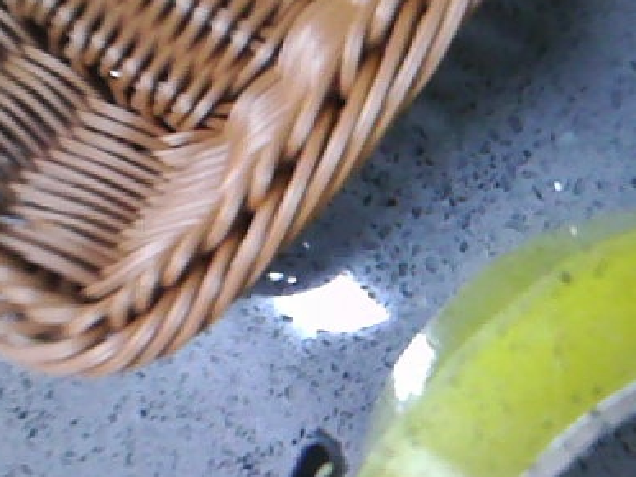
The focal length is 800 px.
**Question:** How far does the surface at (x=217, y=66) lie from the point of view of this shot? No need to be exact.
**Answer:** 8 inches

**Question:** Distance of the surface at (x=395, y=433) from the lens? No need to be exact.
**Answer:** 3 inches

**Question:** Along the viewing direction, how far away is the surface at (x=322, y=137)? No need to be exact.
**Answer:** 5 inches

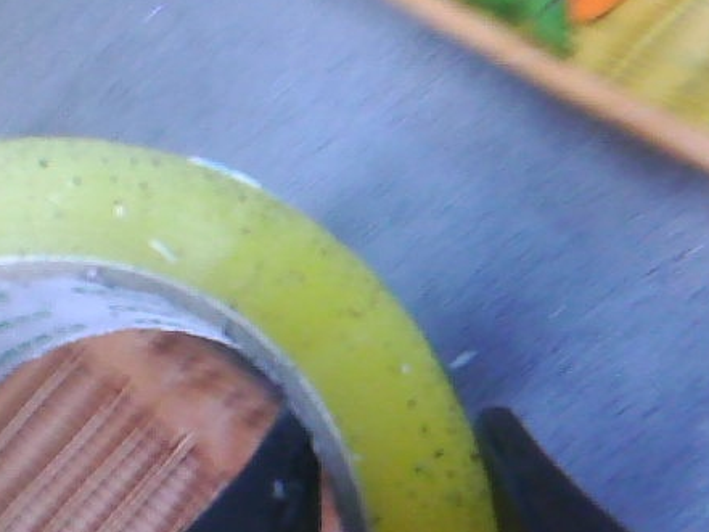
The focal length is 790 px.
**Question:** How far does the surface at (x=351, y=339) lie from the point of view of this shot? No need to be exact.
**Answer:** 4 inches

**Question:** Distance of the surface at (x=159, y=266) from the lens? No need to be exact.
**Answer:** 4 inches

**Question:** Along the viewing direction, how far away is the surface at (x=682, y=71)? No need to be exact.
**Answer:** 13 inches

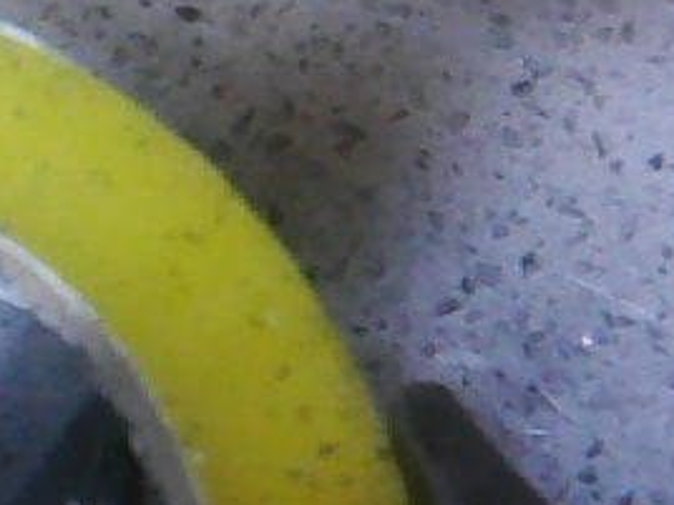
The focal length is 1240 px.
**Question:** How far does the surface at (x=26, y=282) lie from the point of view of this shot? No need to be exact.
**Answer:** 4 inches

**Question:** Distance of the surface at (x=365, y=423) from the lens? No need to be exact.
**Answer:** 4 inches

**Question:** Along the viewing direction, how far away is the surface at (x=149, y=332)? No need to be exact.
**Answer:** 4 inches

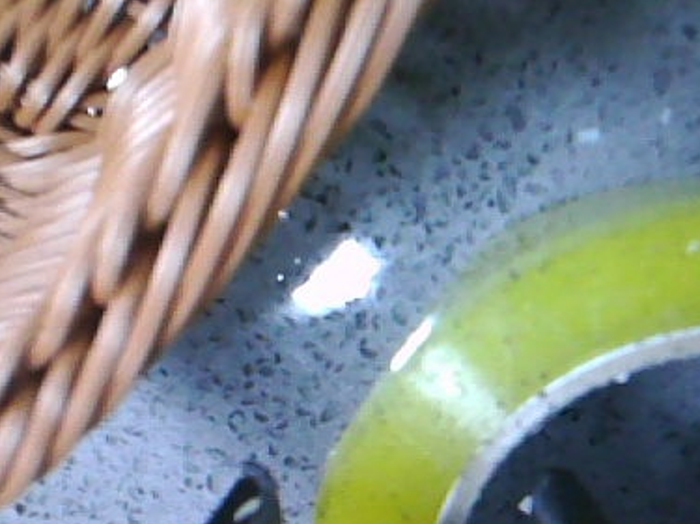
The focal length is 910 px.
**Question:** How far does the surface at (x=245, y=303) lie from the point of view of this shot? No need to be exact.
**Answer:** 7 inches

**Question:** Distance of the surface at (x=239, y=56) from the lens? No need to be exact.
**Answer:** 4 inches

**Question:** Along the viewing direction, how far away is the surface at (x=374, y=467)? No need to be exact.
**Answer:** 5 inches

